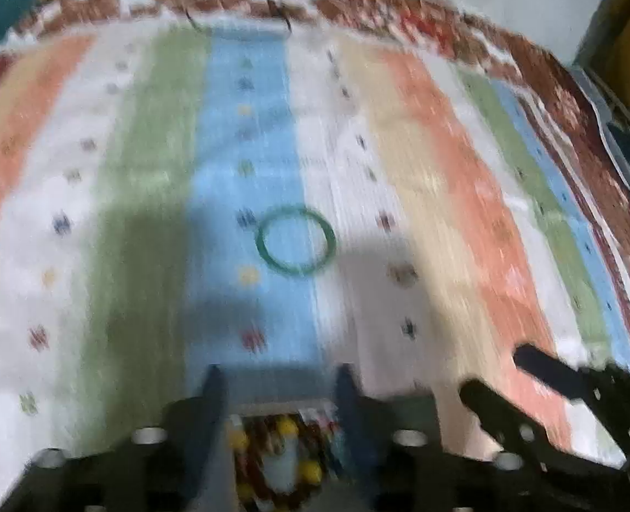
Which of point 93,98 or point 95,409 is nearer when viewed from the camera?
point 95,409

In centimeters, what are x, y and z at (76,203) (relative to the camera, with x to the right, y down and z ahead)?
(-23.5, -5.9, 27.4)

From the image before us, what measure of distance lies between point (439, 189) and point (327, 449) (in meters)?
0.326

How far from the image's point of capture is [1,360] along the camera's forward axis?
0.182m

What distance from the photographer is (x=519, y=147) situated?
56.1 cm

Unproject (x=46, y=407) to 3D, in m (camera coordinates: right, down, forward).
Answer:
(-0.206, 0.113, 0.179)

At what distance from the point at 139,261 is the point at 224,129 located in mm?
190

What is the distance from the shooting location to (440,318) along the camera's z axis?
0.314 meters

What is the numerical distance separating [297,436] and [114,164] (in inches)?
12.76

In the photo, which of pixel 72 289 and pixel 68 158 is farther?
pixel 68 158

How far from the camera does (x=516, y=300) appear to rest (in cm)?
36.0

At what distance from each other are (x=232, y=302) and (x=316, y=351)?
3.21 inches

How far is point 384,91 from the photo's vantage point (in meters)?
0.495

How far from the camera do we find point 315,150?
0.378 metres

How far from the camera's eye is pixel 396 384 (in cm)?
27.3

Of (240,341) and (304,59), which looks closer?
(240,341)

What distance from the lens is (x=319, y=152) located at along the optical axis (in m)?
0.378
